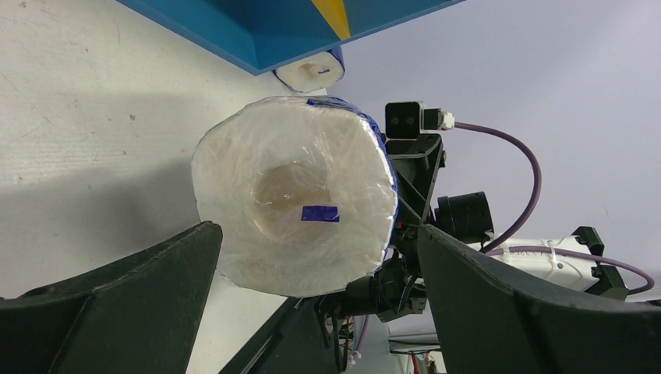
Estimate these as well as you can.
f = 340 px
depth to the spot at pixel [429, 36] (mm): 749
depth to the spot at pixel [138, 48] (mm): 279
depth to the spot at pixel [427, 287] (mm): 134
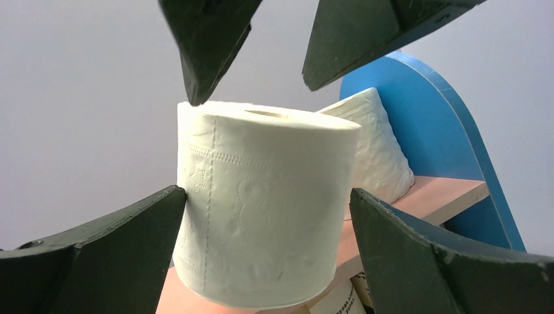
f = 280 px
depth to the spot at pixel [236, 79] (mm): 600
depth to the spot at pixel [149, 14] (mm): 526
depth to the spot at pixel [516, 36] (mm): 488
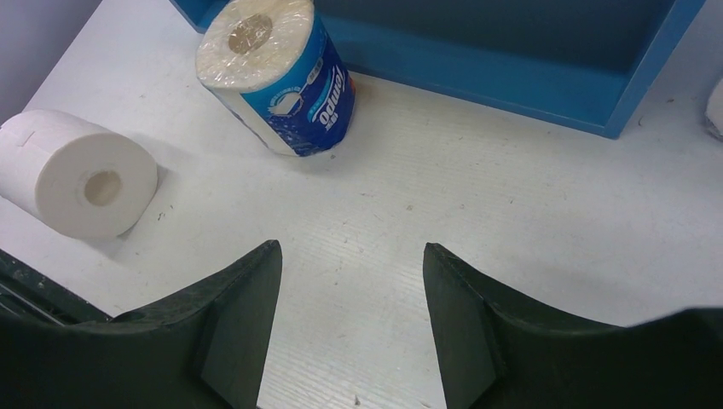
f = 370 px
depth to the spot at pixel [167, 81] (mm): 479
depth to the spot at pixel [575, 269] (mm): 262
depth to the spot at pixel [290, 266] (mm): 328
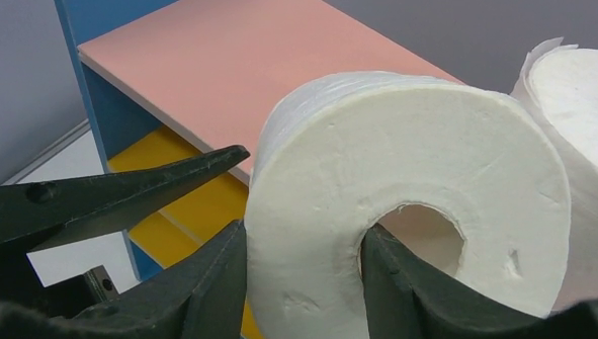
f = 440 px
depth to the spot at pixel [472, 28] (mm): 528
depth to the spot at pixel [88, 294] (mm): 197
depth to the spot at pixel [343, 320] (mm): 142
